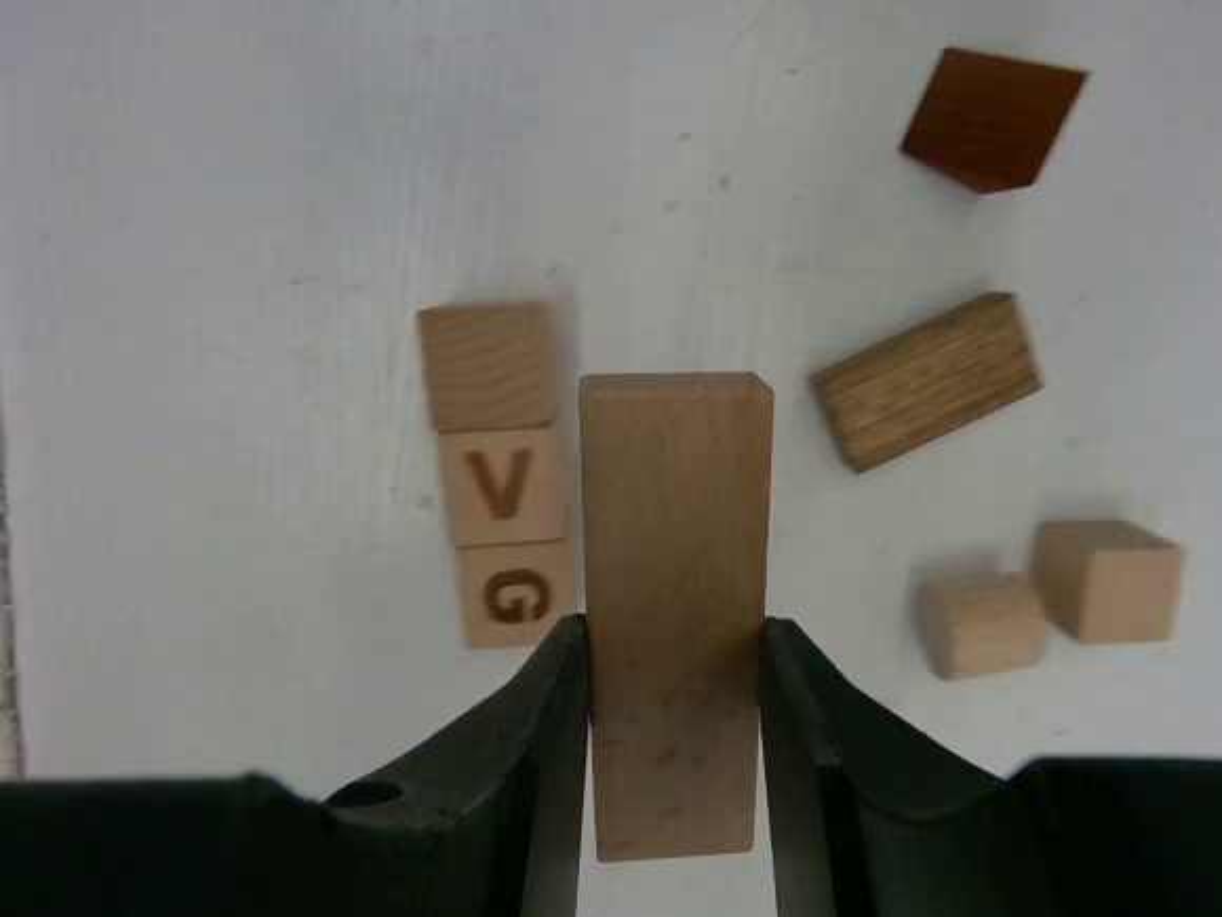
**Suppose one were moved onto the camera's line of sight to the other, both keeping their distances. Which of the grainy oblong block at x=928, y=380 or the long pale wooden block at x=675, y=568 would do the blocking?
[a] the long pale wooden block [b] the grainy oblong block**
[a]

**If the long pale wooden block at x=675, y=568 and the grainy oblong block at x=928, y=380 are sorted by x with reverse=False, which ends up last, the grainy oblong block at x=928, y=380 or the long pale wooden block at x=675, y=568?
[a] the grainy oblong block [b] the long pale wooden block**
[a]

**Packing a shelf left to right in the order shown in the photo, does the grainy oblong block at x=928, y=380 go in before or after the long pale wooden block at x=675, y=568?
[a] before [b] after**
[b]

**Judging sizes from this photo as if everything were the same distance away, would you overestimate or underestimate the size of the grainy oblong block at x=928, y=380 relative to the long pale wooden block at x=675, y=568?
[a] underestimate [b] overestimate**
[a]

